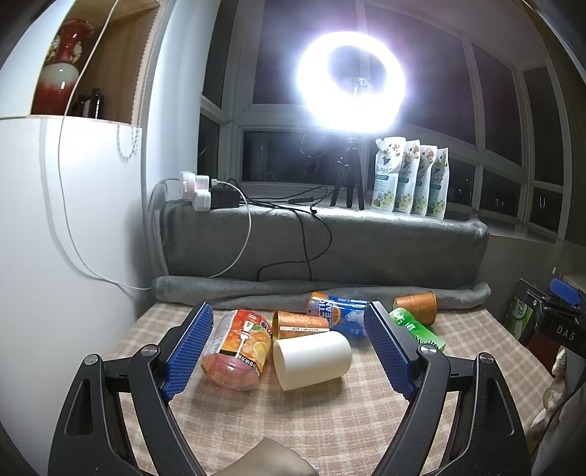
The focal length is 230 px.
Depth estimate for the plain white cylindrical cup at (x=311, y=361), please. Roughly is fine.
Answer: 0.24m
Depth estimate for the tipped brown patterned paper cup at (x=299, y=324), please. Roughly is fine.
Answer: 0.32m
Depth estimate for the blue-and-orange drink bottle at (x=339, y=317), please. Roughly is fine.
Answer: 0.36m
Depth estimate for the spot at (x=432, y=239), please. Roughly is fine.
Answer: 0.43m
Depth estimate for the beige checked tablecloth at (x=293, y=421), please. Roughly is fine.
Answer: 0.21m
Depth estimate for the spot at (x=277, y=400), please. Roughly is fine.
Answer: 0.24m
